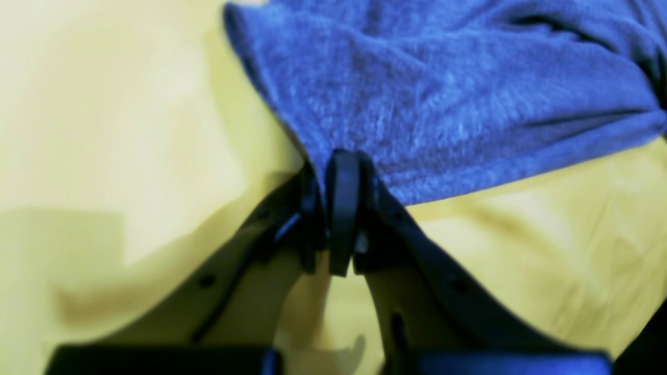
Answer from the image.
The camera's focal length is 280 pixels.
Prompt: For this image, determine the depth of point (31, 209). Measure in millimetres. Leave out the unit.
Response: 88

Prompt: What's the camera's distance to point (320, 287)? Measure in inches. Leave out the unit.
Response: 5.2

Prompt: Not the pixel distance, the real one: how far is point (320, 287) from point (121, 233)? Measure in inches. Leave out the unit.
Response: 3.2

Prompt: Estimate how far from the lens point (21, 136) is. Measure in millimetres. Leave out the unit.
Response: 85

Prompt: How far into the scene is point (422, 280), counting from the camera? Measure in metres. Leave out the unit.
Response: 0.064

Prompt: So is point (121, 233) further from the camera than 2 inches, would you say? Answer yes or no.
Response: yes

